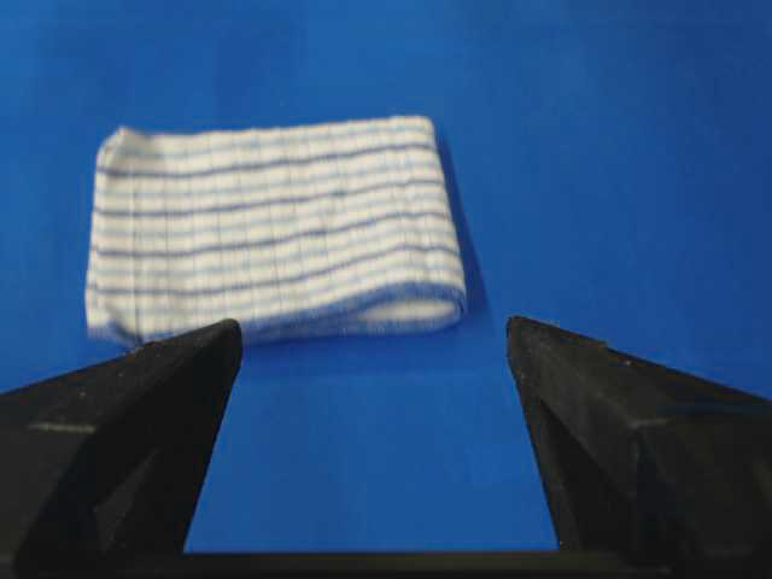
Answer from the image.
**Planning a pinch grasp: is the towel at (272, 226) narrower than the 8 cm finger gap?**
No.

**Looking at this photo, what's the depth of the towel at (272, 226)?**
39.7 cm.

